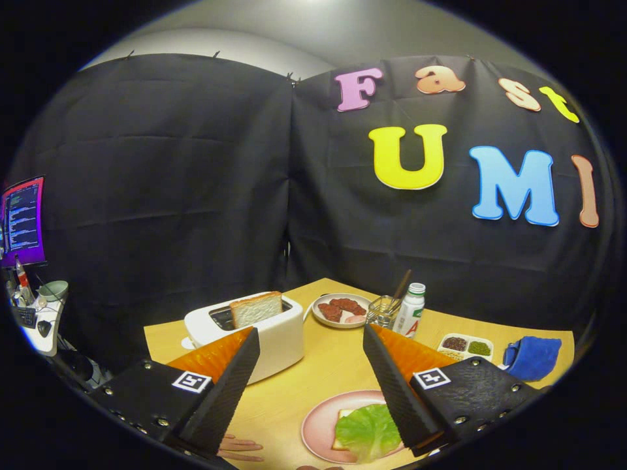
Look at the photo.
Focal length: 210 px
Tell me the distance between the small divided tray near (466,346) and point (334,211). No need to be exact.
Roughly 80 centimetres.
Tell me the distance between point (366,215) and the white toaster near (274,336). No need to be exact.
Roughly 69 centimetres.
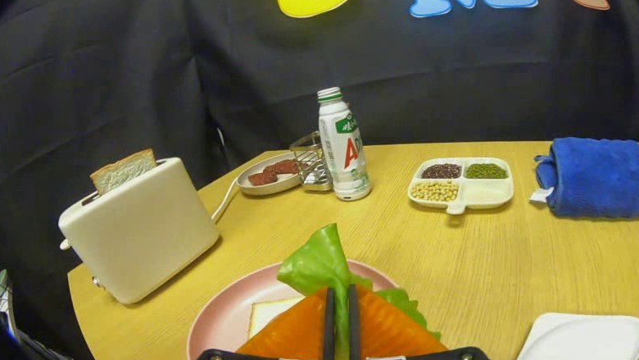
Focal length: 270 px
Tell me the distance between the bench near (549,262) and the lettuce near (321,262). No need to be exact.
Roughly 24 centimetres.
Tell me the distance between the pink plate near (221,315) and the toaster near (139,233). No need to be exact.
Roughly 17 centimetres.
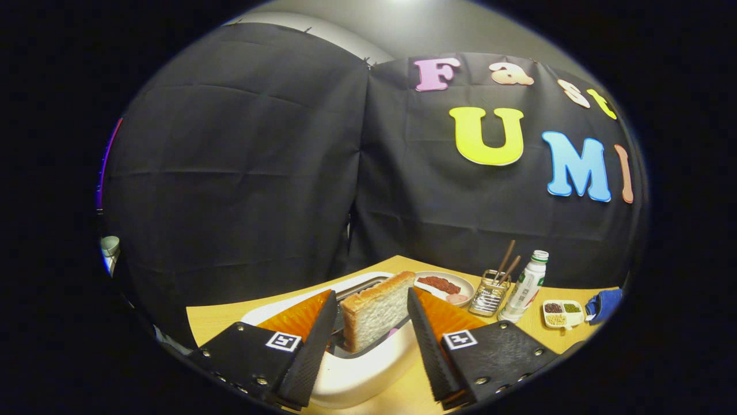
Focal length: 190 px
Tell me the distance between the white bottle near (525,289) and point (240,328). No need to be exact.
Roughly 42 centimetres.
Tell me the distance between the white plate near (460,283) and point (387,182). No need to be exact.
Roughly 60 centimetres.
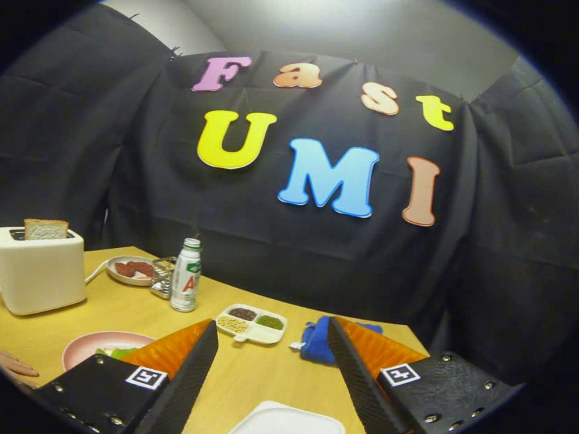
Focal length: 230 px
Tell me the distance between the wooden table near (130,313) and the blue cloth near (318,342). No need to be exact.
Roughly 41 centimetres.
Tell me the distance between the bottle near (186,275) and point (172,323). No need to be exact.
Roughly 13 centimetres.
